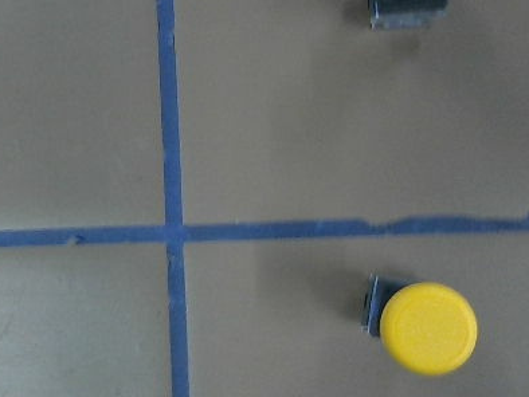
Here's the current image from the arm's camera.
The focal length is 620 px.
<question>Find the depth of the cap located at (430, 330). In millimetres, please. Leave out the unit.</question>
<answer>263</answer>
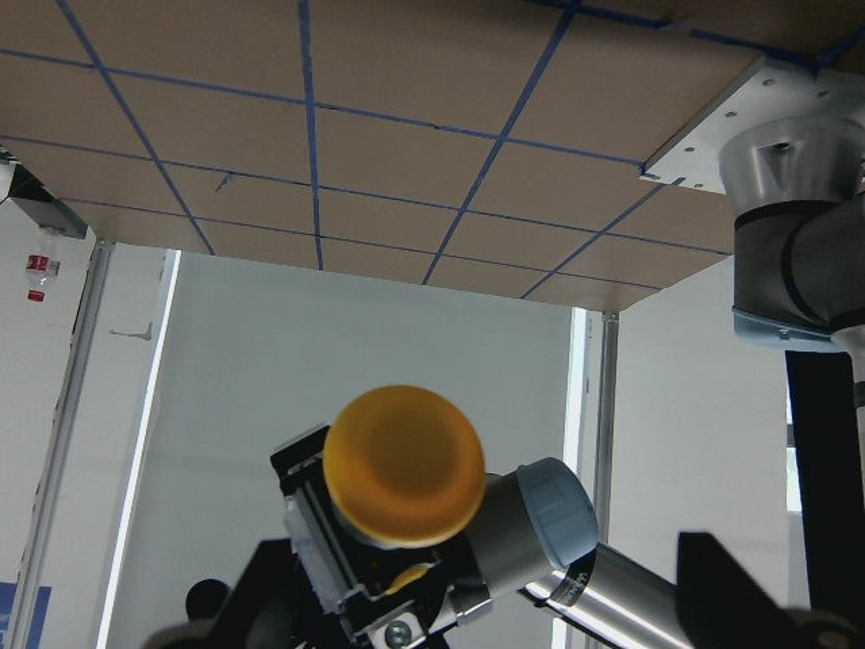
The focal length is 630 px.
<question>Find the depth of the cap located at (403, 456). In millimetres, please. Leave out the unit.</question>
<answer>144</answer>
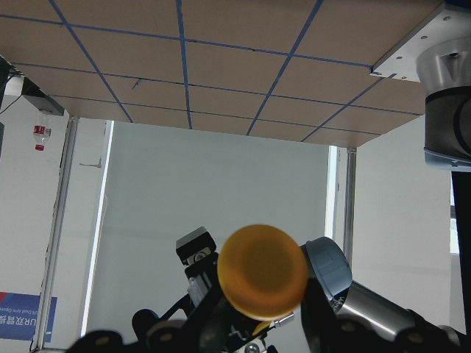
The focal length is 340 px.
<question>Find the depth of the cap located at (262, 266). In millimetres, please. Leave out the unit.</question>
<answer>146</answer>
